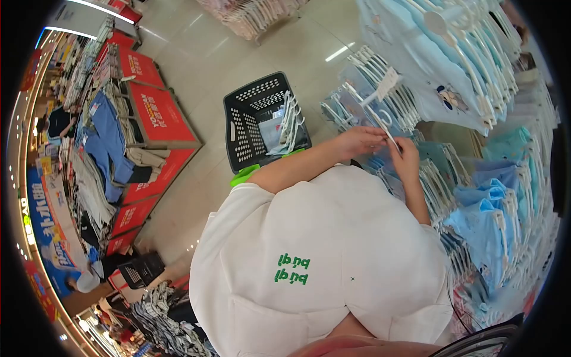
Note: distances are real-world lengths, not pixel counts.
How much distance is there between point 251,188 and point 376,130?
32.6 centimetres

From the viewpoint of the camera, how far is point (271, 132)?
139.6cm

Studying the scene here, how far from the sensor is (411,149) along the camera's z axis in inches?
13.90

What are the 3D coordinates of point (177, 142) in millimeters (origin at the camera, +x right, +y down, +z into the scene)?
(-835, -216, 1197)

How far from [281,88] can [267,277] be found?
1123mm

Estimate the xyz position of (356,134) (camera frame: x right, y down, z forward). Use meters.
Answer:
(0.156, -0.083, 0.387)

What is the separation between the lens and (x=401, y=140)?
364 mm

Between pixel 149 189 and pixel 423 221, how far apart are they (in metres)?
1.863

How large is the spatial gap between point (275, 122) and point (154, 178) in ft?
3.293

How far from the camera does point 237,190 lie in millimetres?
342

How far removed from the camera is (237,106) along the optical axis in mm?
1054

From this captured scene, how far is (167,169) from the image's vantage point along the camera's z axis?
1351 mm

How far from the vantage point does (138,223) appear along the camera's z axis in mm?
1700

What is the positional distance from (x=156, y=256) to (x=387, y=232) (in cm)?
317.1

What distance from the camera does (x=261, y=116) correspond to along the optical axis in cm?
136.9

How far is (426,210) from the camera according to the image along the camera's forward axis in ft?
1.113

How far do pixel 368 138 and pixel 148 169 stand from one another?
119.5cm

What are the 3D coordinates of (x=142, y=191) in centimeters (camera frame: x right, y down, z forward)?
(-132.2, 18.8, 127.3)
